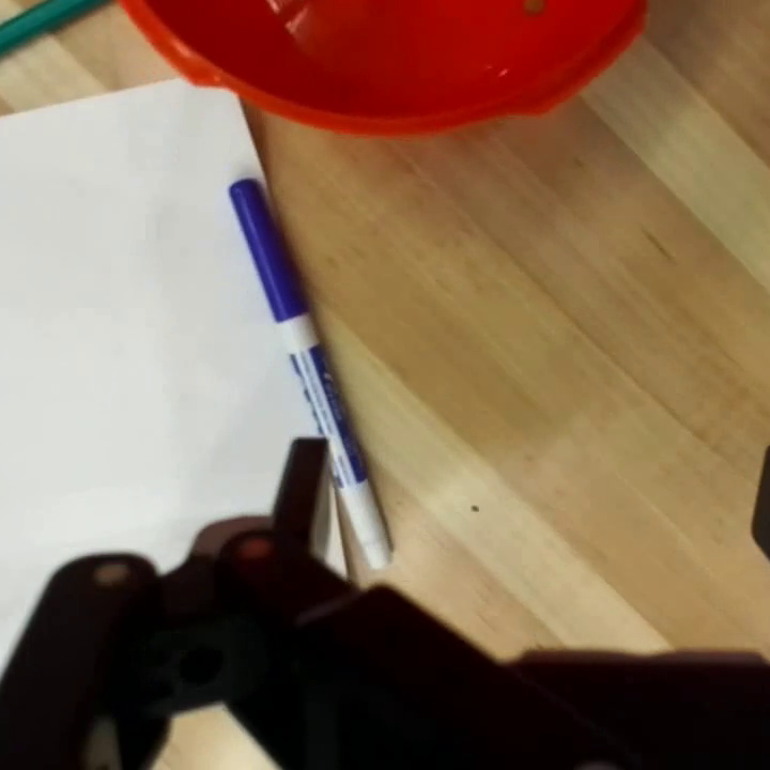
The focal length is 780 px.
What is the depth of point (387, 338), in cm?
26.8
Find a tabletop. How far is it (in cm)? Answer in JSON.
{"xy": [637, 322], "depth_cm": 26.2}
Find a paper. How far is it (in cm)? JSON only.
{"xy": [50, 353], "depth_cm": 27.5}
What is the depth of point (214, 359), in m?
0.271
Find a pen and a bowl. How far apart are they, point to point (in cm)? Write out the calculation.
Pen: pixel (313, 373), depth ≈ 26.2 cm
Bowl: pixel (402, 64), depth ≈ 25.1 cm
Gap across the image ≈ 10.3 cm
Depth gap = 26.2 - 25.1 = 1.1 cm
Straight-line distance = sqrt(gap across the image^2 + depth gap^2) = sqrt(10.3^2 + 1.1^2) = 10.4 cm
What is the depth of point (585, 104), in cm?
25.2
